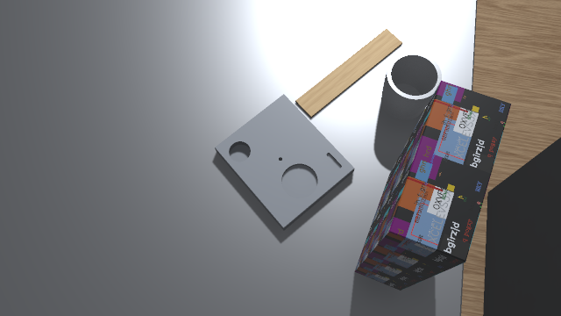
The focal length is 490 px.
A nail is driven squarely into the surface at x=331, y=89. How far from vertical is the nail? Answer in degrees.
0
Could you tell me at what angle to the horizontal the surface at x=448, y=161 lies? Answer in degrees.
0
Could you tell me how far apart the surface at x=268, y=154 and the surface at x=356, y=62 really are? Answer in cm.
16.5
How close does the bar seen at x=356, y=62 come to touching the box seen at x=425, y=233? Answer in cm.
11.2
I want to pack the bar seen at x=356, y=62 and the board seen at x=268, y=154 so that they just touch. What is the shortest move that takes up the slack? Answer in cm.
0.8
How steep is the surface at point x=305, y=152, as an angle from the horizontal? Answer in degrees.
0
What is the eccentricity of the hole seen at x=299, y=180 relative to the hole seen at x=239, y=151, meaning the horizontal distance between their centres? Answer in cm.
7.8
